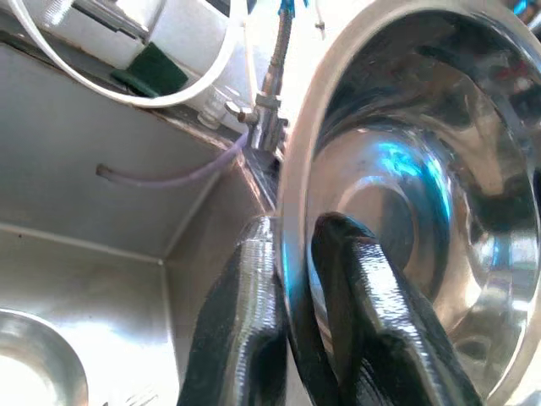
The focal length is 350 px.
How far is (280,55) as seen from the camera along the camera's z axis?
297mm

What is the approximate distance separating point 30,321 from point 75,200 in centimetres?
16.1

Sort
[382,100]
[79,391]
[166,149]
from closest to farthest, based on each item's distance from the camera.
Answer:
1. [382,100]
2. [79,391]
3. [166,149]

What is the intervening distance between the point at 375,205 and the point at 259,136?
7.49 inches

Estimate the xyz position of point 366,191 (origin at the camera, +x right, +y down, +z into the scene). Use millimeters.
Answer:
(40, -4, 146)

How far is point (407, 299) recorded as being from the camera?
60mm

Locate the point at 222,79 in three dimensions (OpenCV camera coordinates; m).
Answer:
(-0.070, -0.167, 0.460)

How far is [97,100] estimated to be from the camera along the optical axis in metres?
0.375

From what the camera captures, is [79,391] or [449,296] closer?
[449,296]

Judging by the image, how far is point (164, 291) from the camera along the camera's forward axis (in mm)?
484

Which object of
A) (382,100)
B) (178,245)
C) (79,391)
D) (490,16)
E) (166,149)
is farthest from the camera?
(178,245)

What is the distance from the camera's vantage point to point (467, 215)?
0.159 m

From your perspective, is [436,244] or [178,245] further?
[178,245]

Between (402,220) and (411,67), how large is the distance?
0.219 feet

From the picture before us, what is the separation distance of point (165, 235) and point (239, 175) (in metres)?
0.165

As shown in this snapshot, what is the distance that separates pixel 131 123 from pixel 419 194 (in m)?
0.354

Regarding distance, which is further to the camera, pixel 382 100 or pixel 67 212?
pixel 67 212

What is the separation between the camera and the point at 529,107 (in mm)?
134

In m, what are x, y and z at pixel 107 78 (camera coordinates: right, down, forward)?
(-0.188, -0.140, 0.379)

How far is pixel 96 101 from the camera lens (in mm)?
375

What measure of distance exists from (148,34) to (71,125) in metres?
0.135

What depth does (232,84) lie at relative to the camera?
47.1 cm

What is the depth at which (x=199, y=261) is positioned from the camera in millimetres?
445
